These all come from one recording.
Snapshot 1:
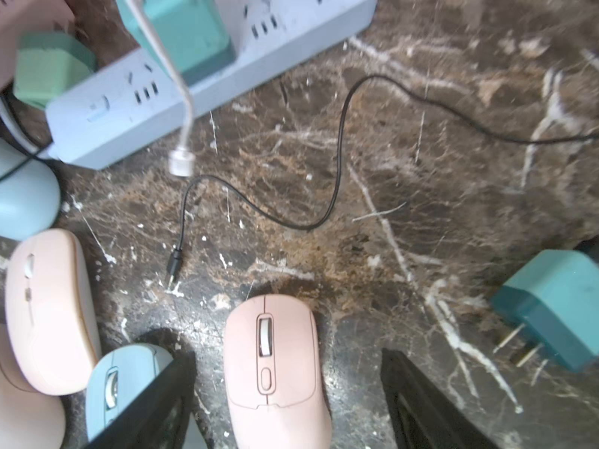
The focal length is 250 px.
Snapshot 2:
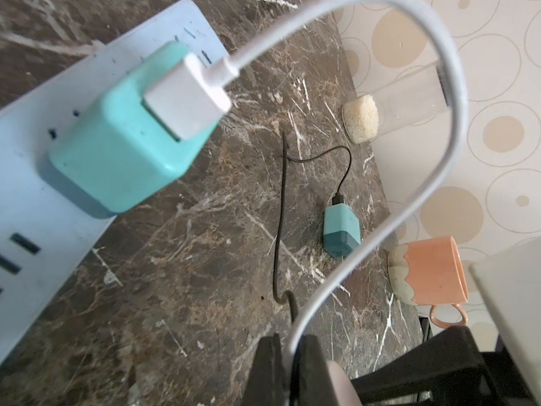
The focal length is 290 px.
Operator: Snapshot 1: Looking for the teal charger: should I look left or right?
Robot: right
